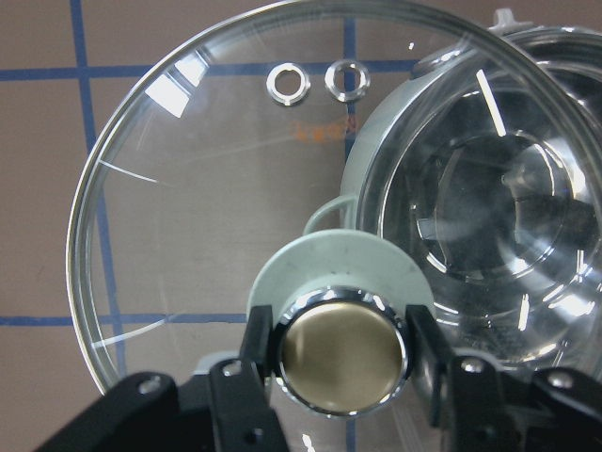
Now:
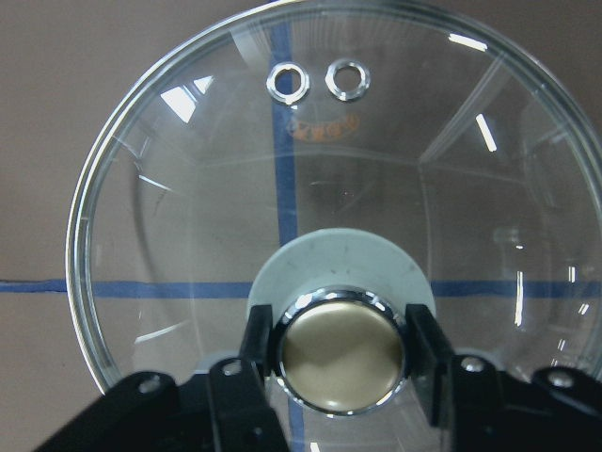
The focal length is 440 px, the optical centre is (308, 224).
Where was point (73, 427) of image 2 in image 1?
on the gripper
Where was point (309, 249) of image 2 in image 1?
moved
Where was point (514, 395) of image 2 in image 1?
on the gripper
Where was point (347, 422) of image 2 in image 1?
hidden
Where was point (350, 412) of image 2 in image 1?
moved
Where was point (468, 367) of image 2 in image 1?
on the gripper
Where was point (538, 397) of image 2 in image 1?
on the gripper
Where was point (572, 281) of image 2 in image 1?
hidden
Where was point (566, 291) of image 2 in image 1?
hidden
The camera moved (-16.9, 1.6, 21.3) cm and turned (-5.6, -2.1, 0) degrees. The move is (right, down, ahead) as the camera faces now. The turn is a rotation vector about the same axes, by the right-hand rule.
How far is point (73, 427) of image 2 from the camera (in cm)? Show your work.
Same point in image 1: it moves with the camera, so can't triangulate
Depth ~ 9.0 cm
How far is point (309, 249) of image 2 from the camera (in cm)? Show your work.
Same point in image 1: it moved, so can't triangulate
Depth ~ 15.8 cm
